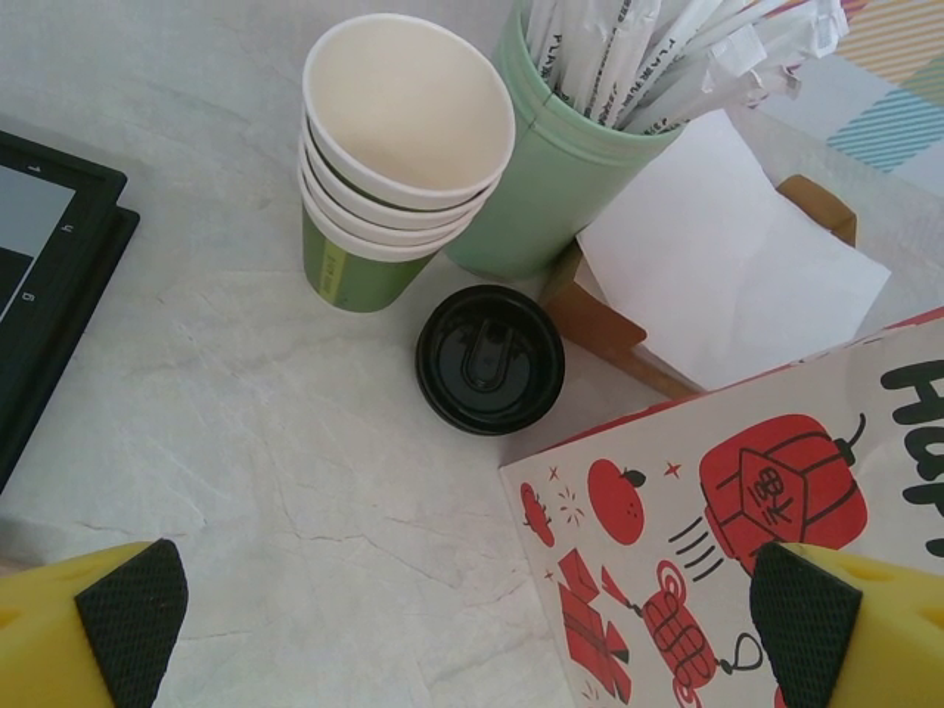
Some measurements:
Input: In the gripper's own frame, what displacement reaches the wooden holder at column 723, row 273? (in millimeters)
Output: 188 millimeters right, 57 millimeters down, 332 millimeters forward
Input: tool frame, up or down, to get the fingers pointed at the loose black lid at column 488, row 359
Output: Down
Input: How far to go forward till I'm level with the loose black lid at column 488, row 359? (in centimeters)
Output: 25.6 centimeters
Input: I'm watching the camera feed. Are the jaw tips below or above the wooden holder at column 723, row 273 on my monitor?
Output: Below
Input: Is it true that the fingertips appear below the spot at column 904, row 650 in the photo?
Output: No
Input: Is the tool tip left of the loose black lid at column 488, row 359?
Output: Yes
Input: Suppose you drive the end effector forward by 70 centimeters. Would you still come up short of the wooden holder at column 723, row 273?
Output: No
